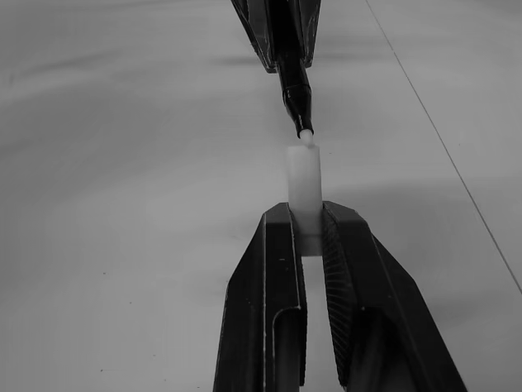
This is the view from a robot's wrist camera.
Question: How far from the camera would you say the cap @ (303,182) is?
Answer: 9.2 cm.

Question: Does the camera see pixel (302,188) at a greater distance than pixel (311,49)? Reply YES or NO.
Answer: NO.

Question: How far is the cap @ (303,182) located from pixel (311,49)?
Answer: 6.5 cm.

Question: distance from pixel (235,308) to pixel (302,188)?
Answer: 4.2 cm.

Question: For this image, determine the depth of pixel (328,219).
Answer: 8.4 cm.

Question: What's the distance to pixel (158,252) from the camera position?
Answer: 20.0 cm.

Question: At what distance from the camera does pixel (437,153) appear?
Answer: 28.1 cm.

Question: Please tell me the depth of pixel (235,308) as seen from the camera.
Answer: 6.2 cm.

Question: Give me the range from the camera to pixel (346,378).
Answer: 6.9 cm.

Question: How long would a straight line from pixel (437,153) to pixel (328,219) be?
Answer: 24.2 cm.

